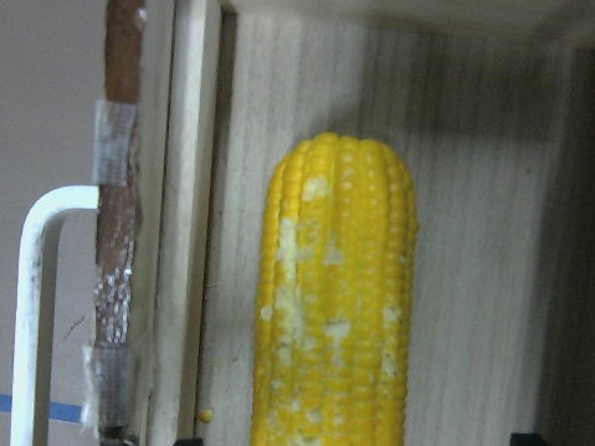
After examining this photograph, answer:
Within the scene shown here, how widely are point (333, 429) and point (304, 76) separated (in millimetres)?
126

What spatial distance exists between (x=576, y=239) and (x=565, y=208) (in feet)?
0.043

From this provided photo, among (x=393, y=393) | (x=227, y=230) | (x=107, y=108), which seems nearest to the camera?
(x=107, y=108)

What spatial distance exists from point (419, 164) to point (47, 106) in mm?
218

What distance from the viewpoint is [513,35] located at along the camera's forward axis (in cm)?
21.0

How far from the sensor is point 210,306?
0.222 meters

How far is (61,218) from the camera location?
0.186 metres

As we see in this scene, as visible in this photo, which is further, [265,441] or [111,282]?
[265,441]

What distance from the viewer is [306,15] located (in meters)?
0.212

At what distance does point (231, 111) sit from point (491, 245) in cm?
11.2

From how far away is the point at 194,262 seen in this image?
195 mm

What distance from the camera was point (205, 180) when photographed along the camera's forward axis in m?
0.202

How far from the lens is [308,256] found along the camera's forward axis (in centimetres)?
17.2

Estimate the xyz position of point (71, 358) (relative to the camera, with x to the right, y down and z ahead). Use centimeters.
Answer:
(-13.0, 7.8, 33.1)

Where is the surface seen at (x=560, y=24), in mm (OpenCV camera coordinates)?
(88, -66, 193)

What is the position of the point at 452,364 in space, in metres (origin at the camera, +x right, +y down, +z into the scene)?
(0.062, 0.057, 0.227)

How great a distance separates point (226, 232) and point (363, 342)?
75 mm

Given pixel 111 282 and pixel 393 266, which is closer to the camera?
pixel 111 282

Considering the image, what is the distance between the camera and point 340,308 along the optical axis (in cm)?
17.0

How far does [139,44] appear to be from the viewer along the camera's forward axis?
0.144 meters

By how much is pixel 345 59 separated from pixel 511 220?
0.292 ft

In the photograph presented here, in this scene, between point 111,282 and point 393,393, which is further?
point 393,393

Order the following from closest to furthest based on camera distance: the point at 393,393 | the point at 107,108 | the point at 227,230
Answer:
the point at 107,108 → the point at 393,393 → the point at 227,230
